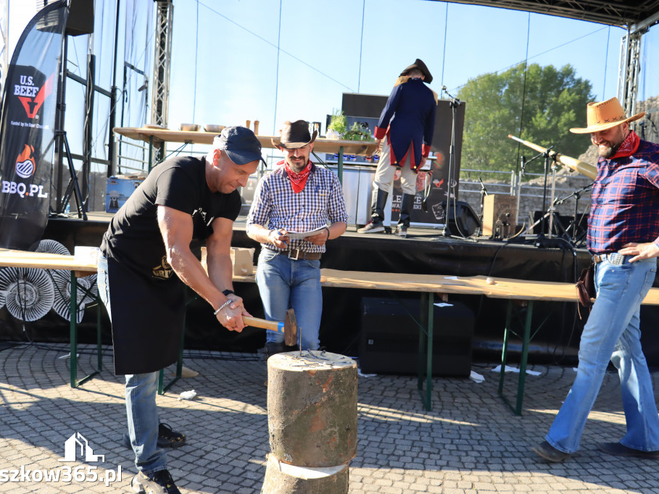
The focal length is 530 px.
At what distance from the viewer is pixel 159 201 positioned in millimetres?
2177

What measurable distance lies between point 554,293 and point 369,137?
3.34 m

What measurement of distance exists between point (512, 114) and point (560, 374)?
22114mm

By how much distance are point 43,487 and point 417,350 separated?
3020 millimetres

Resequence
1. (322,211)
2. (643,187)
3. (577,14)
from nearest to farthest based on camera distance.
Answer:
(643,187), (322,211), (577,14)

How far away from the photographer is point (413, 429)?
360 cm

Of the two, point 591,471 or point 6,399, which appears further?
point 6,399

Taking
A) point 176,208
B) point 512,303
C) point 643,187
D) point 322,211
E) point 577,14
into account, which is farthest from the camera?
point 577,14

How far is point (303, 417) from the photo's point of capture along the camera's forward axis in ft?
6.67

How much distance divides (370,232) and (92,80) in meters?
5.46

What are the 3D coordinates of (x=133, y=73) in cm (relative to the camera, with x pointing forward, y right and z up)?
(1036, -382, 338)

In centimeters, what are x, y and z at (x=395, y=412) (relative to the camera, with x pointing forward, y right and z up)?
(390, 49, -122)

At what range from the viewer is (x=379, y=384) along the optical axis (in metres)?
4.54

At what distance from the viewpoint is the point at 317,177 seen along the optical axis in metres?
3.50

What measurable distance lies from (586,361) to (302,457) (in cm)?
181

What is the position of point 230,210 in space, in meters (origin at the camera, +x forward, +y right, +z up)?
(2.56, -0.48, 0.18)

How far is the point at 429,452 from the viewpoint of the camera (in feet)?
10.6

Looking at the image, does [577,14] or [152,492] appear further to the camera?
[577,14]

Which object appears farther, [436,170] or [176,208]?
[436,170]

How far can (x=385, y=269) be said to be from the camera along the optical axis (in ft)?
16.6

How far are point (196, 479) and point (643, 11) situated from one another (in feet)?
33.5

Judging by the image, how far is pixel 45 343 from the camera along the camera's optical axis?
5.31 m

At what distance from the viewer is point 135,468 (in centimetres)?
286
